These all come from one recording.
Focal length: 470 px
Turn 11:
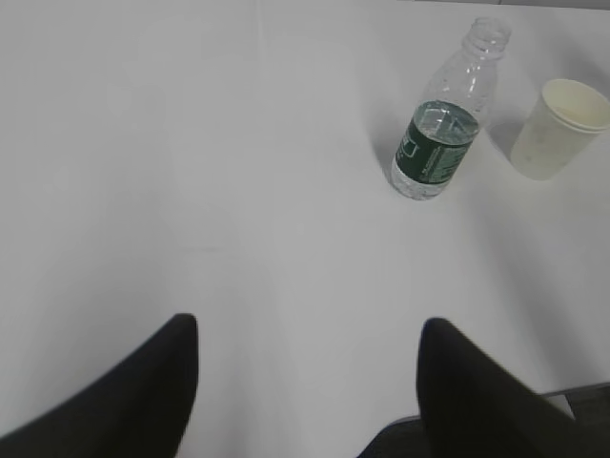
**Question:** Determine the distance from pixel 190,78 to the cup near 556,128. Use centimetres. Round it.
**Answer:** 38 centimeters

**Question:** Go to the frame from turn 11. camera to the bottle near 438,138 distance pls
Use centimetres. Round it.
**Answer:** 40 centimeters

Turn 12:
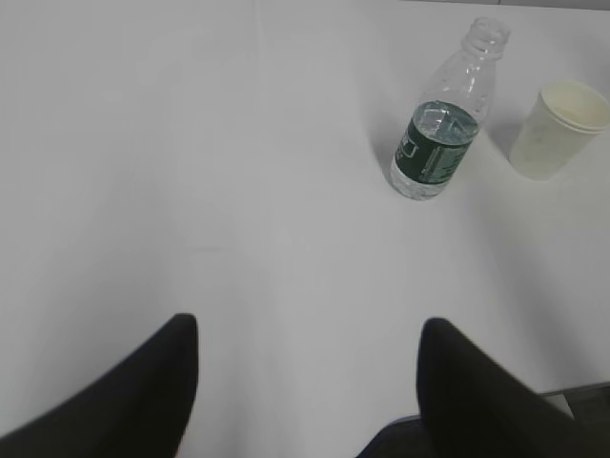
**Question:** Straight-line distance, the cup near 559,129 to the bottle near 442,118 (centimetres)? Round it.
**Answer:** 14 centimeters

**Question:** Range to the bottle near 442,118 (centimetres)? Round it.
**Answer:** 39 centimeters

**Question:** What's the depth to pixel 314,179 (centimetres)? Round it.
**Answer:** 45 centimeters

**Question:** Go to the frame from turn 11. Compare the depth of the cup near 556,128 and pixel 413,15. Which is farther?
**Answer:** pixel 413,15

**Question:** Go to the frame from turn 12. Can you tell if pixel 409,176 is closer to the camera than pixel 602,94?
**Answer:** yep

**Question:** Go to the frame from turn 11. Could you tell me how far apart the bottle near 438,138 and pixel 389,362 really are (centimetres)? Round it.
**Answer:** 19 centimeters

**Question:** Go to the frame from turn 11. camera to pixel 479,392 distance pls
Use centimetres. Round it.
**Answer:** 9 centimeters

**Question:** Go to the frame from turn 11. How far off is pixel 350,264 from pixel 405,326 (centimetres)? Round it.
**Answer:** 7 centimeters

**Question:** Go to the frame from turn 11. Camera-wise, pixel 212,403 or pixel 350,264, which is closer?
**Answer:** pixel 212,403

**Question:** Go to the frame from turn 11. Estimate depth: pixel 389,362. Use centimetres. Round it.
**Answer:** 35 centimeters

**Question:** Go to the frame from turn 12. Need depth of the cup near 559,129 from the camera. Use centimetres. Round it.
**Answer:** 45 centimeters

